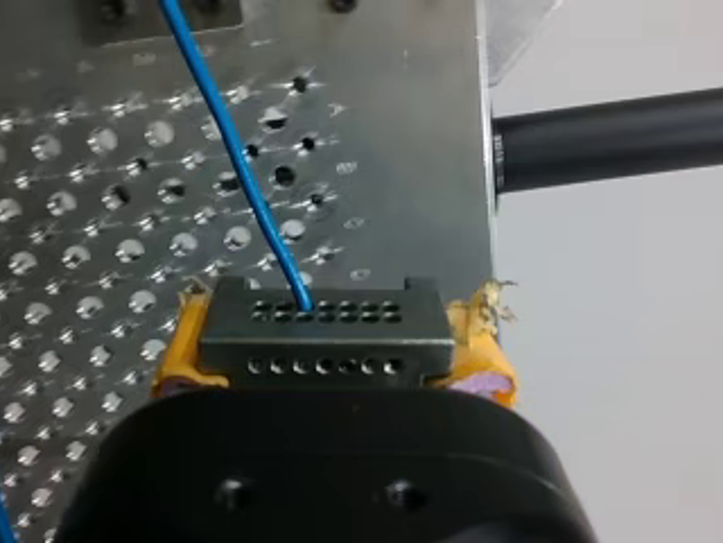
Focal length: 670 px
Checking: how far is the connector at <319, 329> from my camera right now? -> 12.2 cm.
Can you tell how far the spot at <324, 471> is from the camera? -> 7.7 cm.
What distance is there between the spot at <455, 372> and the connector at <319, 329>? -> 2.6 cm.
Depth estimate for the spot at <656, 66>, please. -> 27.1 cm.
